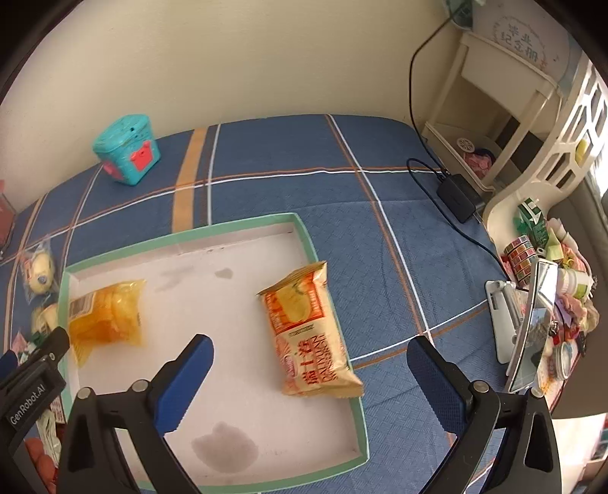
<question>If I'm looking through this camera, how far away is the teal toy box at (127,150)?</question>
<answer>About 0.206 meters.</answer>
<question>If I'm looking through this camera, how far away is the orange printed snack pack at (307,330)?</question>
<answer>About 0.158 meters.</answer>
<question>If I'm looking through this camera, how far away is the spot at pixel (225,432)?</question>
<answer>About 0.151 meters.</answer>
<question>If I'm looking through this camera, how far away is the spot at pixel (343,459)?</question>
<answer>About 0.143 meters.</answer>
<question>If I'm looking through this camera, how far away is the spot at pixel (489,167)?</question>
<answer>About 0.400 meters.</answer>
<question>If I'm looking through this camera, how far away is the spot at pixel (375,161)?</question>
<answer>About 0.311 meters.</answer>
